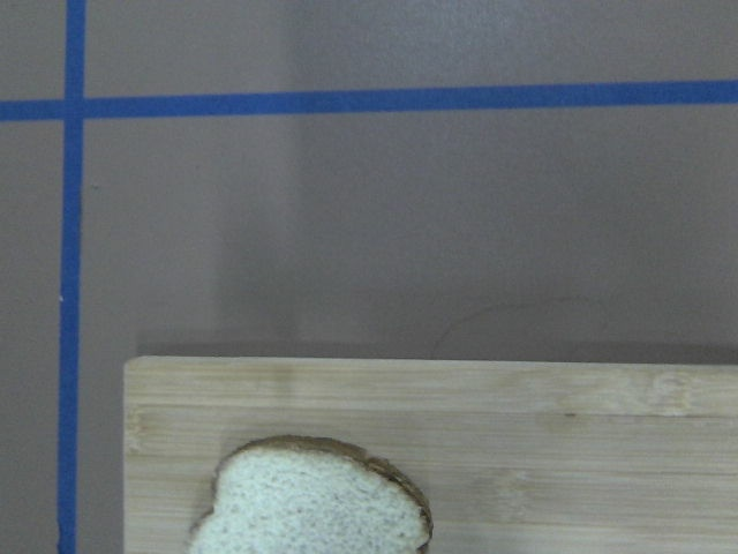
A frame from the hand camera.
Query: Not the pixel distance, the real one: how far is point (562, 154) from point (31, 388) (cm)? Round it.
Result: 26 centimeters
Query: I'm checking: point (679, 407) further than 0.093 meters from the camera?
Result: yes
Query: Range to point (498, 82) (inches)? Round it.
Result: 9 inches
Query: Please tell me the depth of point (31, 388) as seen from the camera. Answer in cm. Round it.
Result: 25 centimeters
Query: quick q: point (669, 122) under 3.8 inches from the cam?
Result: no
